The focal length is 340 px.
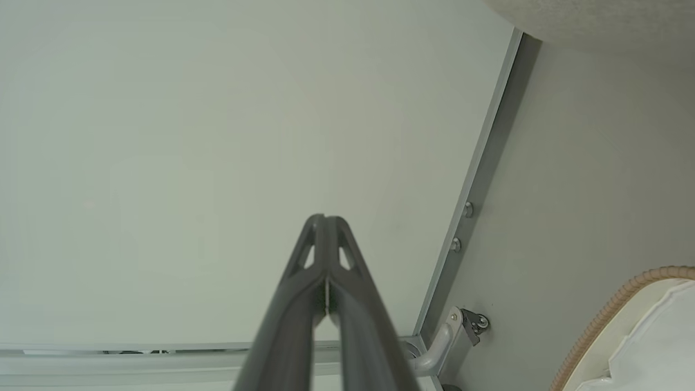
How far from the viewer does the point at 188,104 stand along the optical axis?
0.555 metres

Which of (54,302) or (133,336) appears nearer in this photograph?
(54,302)

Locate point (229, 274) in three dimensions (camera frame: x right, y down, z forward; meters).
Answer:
(-0.261, 0.177, 0.734)

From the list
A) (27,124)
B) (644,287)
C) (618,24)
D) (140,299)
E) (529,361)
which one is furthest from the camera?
(140,299)

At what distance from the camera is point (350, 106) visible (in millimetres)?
613

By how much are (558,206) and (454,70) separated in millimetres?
291

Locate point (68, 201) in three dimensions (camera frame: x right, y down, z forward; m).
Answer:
(-0.522, 0.012, 0.581)

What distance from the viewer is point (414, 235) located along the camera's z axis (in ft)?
2.564

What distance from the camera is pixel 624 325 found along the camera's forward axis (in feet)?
1.176

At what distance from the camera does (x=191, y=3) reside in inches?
19.29

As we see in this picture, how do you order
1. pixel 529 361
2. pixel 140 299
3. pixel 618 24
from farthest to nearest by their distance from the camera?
pixel 140 299 > pixel 529 361 > pixel 618 24

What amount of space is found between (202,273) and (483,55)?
0.702 metres

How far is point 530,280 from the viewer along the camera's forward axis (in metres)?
0.653

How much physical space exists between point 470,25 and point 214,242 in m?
0.626

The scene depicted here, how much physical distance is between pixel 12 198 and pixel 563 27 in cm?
84.1

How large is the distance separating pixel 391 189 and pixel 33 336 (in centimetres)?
89.9

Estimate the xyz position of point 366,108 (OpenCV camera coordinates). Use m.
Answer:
(0.035, -0.157, 0.620)

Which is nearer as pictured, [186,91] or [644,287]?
[644,287]

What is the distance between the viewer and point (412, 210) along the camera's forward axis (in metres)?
0.746

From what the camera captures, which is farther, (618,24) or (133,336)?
(133,336)

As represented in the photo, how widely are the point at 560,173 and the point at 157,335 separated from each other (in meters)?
0.924

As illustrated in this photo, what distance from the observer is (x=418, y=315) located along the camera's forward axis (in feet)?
2.996

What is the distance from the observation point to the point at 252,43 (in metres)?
0.534
